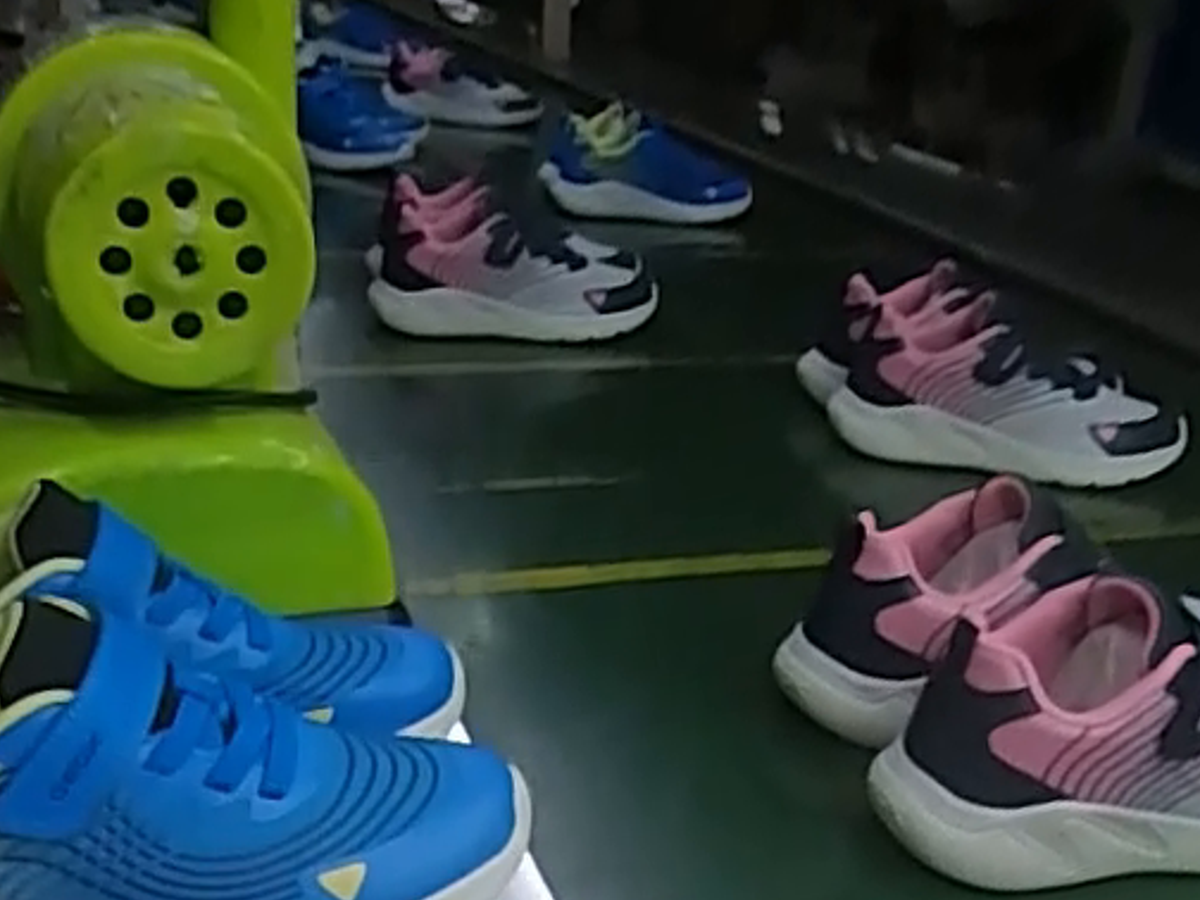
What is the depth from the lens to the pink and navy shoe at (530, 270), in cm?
113.9
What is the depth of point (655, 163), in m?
1.534
